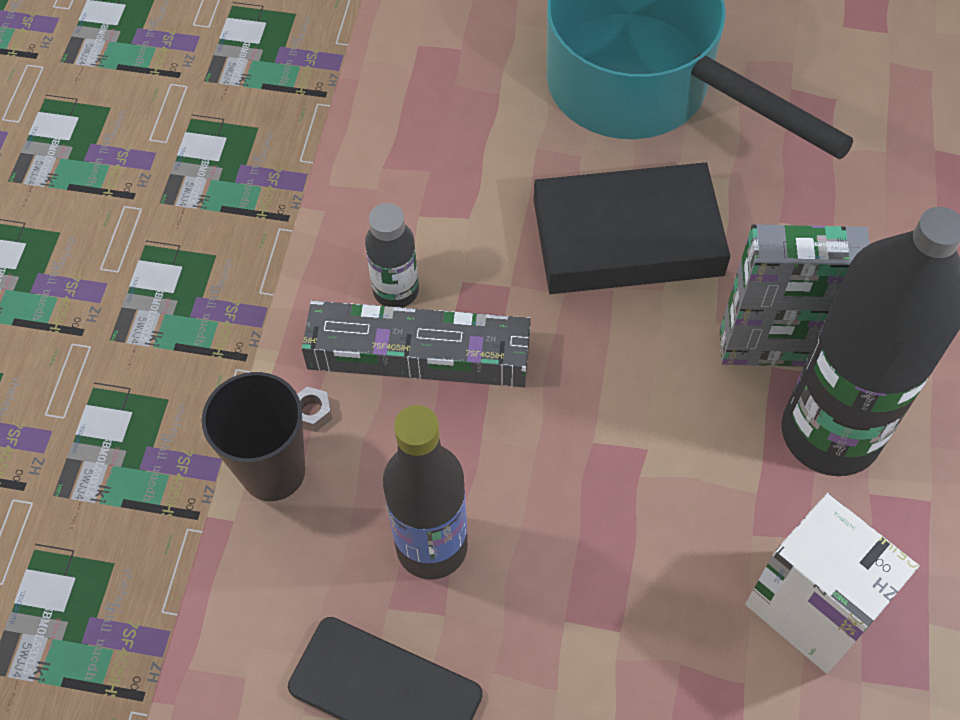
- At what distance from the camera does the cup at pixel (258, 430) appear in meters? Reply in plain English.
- It's about 1.077 m away.
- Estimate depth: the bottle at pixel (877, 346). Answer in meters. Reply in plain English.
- 0.896 m, roughly.
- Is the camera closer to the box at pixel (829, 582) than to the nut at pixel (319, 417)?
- yes
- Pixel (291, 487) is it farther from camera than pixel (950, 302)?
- yes
